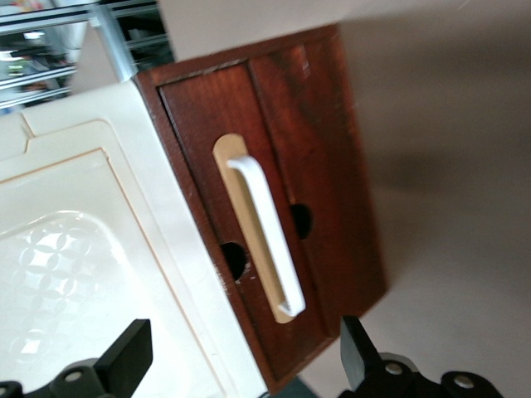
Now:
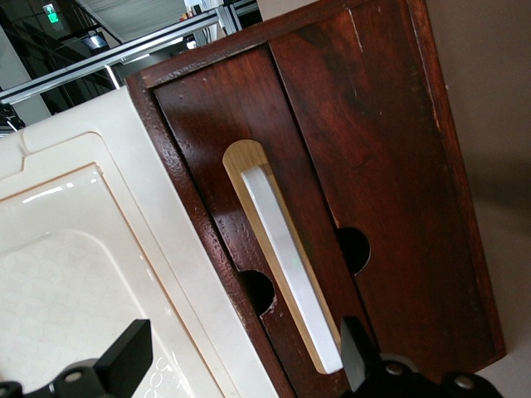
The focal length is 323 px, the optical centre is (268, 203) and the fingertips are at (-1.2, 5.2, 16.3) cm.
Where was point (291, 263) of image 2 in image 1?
[276, 236]
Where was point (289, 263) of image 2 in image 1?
[275, 236]
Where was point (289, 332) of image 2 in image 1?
[258, 293]
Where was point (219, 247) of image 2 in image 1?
[207, 224]
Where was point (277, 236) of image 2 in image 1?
[265, 214]
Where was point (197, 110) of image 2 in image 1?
[194, 108]
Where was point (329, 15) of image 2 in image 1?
[288, 47]
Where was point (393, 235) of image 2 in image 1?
[326, 209]
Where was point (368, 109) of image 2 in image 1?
[312, 117]
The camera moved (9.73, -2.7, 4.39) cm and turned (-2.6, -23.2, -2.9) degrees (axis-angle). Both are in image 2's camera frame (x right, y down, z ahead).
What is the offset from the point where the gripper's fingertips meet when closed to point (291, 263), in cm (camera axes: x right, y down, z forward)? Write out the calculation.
In image 1: (276, 236)
Lens distortion: small
With the camera's turn undone = (276, 236) rotated by (2.6, 23.2, 2.9) degrees = (414, 228)
Disparity in x = 414 − 291 = 123 px
Pixels from centre = 414 − 268 = 146 px
Depth = (focal length × move right − pixels from centre × move ahead) / disparity = (323 × 9.73 − 146 × 4.39) / 123 = (3142.79 − 640.94) / 123 = 2501.85 / 123 = 20.3 cm
Right of the camera = (x − centre x) × depth / focal length = (291 − 268) × 20.3 / 323 = 1.4 cm
Down from the camera = (y − centre y) × depth / focal length = (263 − 203) × 20.3 / 323 = 3.8 cm
Offset = (right, down, depth) − fingertips = (1.4, 3.8, 20.3) − (-1.2, 5.2, 16.3) = (2.6, -1.4, 4.0) cm
Between the fingers? no
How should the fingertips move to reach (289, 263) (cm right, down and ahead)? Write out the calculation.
In image 1: (275, 236)
Lens distortion: small
With the camera's turn undone = (275, 236) rotated by (2.6, 23.2, 2.9) degrees = (413, 227)
Disparity in x = 413 − 289 = 124 px
Pixels from centre = 413 − 268 = 145 px
Depth = (focal length × move right − pixels from centre × move ahead) / disparity = (323 × 9.73 − 145 × 4.39) / 124 = (3142.79 − 636.55) / 124 = 2506.24 / 124 = 20.2 cm
Right of the camera = (x − centre x) × depth / focal length = (289 − 268) × 20.2 / 323 = 1.3 cm
Down from the camera = (y − centre y) × depth / focal length = (263 − 203) × 20.2 / 323 = 3.8 cm
Offset = (right, down, depth) − fingertips = (1.3, 3.8, 20.2) − (-1.2, 5.2, 16.3) = (2.5, -1.4, 3.9) cm
Between the fingers? no
